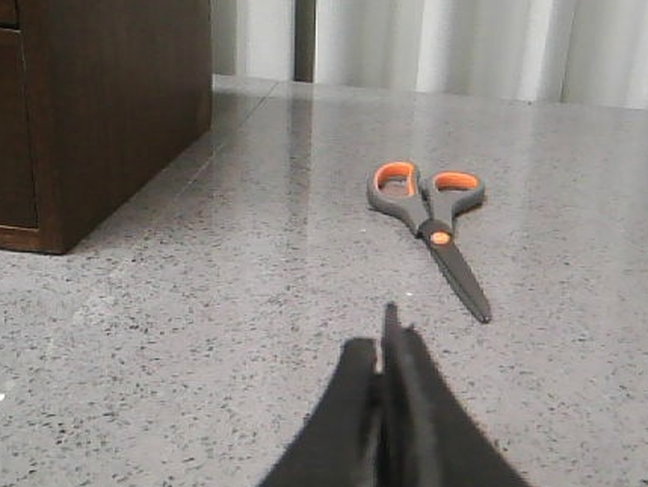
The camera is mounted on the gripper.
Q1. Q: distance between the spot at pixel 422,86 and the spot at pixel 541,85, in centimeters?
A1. 12.5 centimeters

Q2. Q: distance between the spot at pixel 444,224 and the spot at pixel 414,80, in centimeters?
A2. 38.4 centimeters

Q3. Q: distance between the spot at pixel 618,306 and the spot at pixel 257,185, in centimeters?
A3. 24.3 centimeters

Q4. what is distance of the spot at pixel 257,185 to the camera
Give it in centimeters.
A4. 49.9 centimeters

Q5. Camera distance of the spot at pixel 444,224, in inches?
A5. 17.0 inches

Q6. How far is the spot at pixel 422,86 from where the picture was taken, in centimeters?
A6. 77.4 centimeters

